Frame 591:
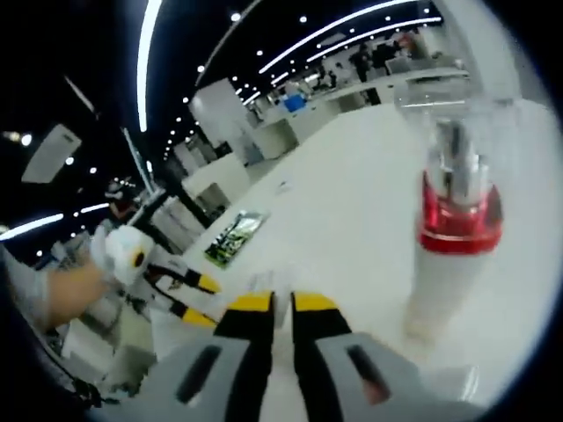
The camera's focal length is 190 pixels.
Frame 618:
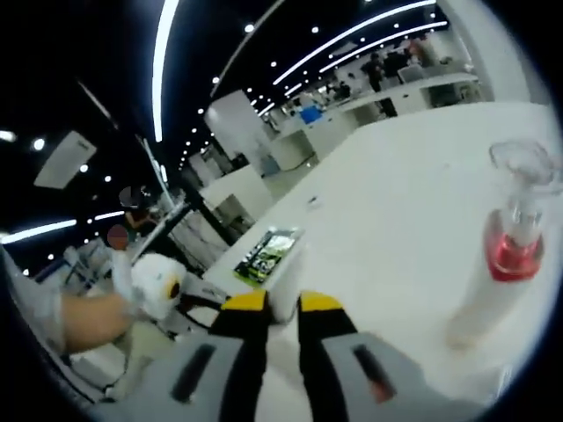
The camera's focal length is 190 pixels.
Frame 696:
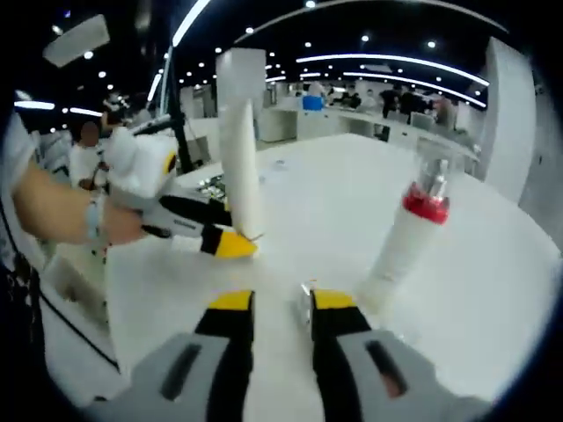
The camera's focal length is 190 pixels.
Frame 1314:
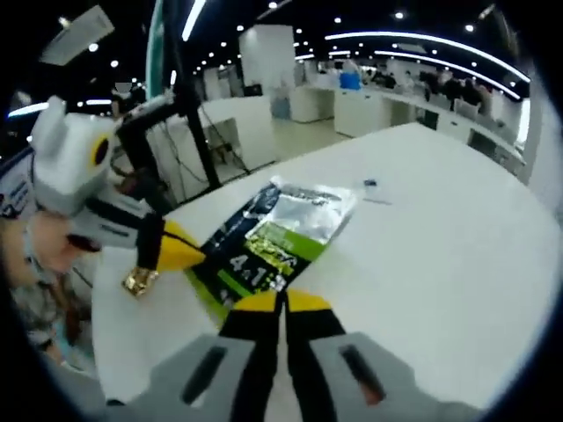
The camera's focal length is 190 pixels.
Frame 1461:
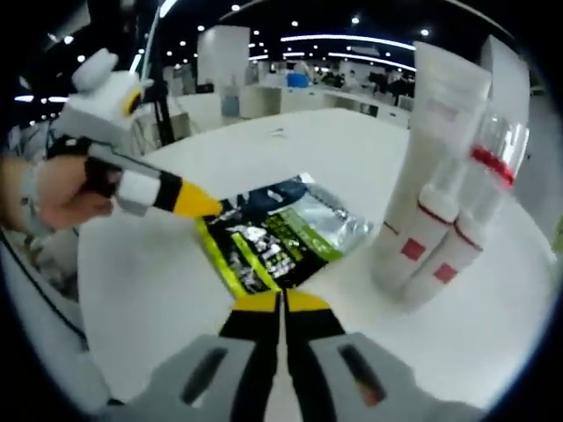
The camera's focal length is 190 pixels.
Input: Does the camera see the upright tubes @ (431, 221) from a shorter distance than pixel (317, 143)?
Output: yes
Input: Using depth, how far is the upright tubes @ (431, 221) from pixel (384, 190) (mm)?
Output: around 181 mm
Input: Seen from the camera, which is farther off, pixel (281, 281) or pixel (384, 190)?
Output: pixel (384, 190)
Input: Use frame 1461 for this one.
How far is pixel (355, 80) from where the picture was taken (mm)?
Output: around 3432 mm
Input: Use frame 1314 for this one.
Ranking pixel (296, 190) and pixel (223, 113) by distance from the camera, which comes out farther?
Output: pixel (223, 113)
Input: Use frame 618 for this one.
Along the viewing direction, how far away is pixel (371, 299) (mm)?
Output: around 184 mm
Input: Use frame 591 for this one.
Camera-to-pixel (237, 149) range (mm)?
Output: around 4056 mm
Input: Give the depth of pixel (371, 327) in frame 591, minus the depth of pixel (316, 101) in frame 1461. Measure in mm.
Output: -2193 mm
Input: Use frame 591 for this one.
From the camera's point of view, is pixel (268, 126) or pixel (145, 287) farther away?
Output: pixel (268, 126)
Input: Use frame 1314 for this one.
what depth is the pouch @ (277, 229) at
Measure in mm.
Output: around 154 mm
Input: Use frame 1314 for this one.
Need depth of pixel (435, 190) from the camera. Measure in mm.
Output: around 246 mm
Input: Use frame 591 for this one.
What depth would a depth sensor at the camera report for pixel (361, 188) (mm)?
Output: around 312 mm
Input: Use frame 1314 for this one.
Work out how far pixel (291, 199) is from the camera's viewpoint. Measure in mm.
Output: around 169 mm
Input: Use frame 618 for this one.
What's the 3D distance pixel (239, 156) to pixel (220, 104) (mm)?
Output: around 1400 mm
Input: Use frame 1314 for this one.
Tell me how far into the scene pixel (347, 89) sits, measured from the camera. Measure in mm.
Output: around 2103 mm
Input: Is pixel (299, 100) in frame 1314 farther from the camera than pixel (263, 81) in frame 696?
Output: no
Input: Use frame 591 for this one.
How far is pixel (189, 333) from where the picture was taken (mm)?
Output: around 222 mm
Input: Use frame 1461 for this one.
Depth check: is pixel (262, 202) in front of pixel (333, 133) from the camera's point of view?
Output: yes
